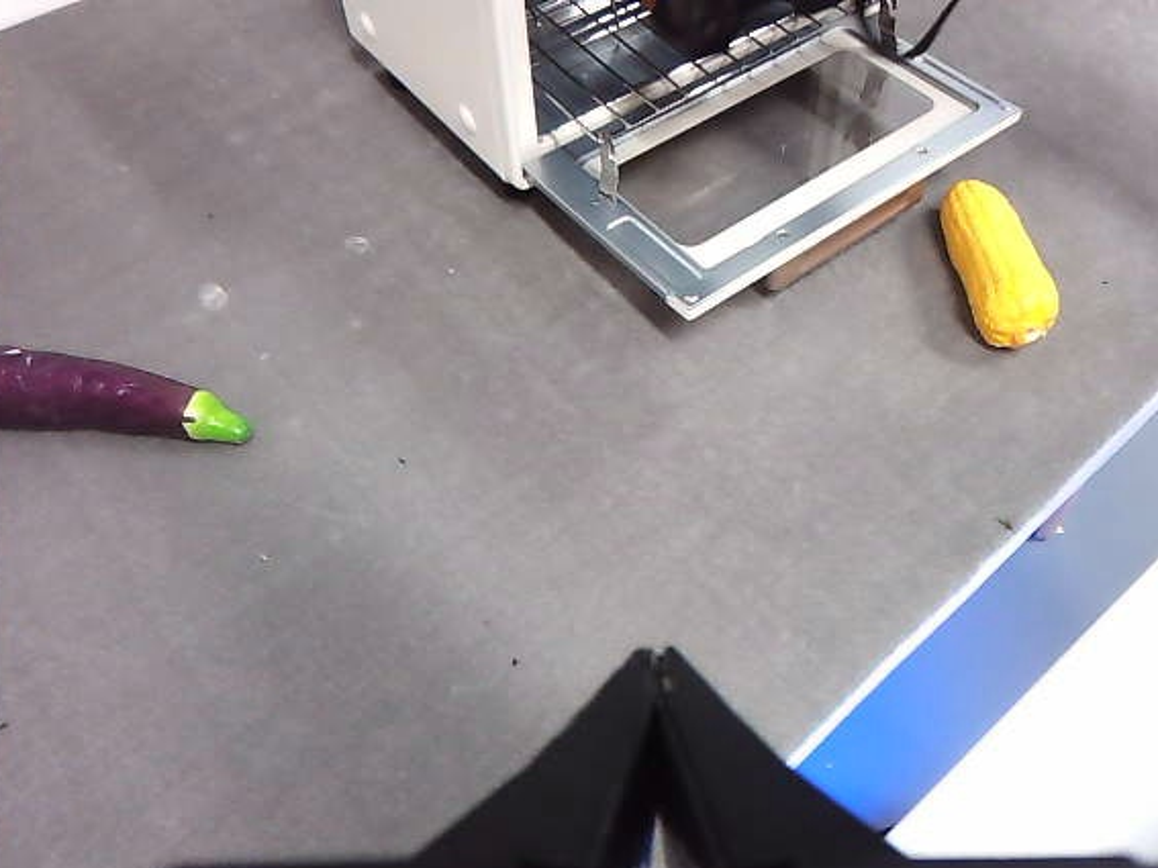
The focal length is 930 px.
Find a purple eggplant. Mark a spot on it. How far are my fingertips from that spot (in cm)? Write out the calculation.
Where the fingertips would meet: pixel (661, 714), depth ≈ 12.3 cm
Purple eggplant: pixel (88, 391), depth ≈ 48.8 cm
Ahead = object depth - fingertip depth = 48.8 - 12.3 = 36.5 cm
Right of the fingertips ≈ -29.6 cm
Down from the fingertips ≈ -8.2 cm
Total distance = √(ahead² + right² + down²) = √(36.5² + (-29.6)² + (-8.2)²) = 47.7 cm
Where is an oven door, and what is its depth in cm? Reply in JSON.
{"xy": [805, 152], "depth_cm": 65.1}
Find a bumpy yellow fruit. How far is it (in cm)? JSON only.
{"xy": [1001, 262], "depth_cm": 55.0}
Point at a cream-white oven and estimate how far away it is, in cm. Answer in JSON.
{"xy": [444, 60], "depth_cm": 56.4}
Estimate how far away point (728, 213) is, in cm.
61.8
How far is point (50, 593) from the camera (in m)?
0.464
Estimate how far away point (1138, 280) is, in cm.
59.8
